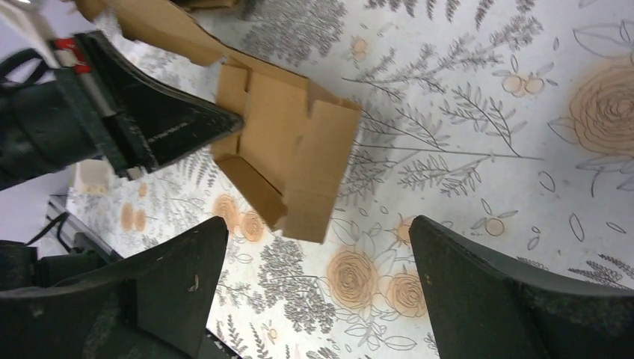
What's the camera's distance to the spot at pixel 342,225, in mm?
230 millimeters

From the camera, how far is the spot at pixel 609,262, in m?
0.14 meters

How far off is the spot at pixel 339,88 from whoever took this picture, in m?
0.24 meters

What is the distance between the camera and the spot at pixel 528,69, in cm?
17 centimeters

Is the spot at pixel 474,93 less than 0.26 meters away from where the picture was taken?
yes

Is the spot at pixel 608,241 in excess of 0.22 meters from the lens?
no

